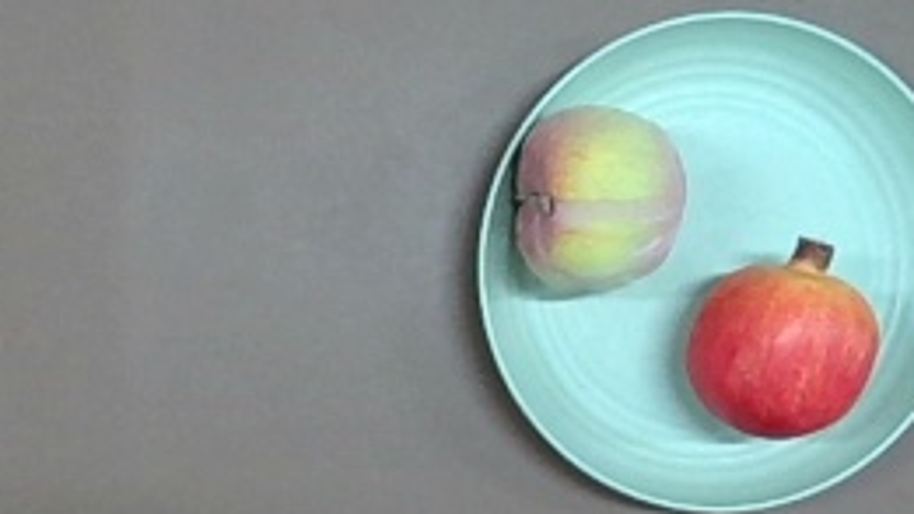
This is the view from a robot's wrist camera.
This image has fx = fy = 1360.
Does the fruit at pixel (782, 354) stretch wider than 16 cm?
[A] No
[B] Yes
A
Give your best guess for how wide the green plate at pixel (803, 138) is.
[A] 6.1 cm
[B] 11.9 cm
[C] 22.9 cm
C
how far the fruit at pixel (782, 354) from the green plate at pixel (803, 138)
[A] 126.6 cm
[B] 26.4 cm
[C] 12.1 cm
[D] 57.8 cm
C
